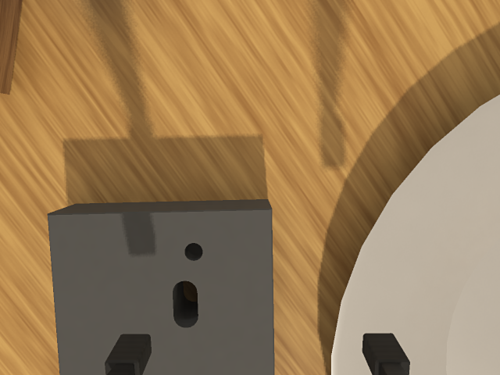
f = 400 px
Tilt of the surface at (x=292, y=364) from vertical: 90 deg
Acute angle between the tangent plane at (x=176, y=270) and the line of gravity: 90 deg
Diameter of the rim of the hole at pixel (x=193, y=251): 0.7 cm
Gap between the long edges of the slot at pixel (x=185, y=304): 1.0 cm
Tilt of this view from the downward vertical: 6 deg
